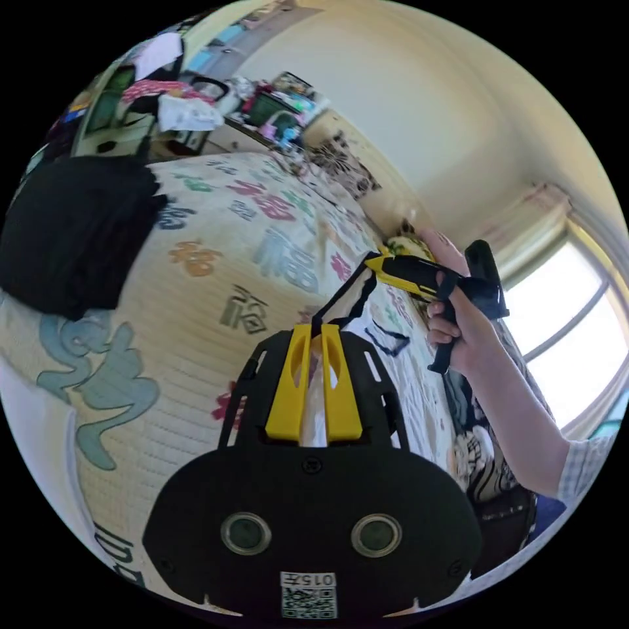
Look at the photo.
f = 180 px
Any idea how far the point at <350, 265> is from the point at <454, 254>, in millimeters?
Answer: In the real scene, the point at <350, 265> and the point at <454, 254> are separated by 1215 millimeters, point to point.
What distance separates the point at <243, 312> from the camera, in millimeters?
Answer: Measured from the camera, the point at <243, 312> is 237 millimeters away.
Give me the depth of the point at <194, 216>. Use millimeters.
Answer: The range from the camera to the point at <194, 216> is 254 millimeters.
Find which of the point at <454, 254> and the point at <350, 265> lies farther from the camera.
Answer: Between the point at <454, 254> and the point at <350, 265>, the one lying at greater depth is the point at <454, 254>.
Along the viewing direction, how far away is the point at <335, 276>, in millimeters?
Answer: From where the picture was taken, the point at <335, 276> is about 488 millimeters away.
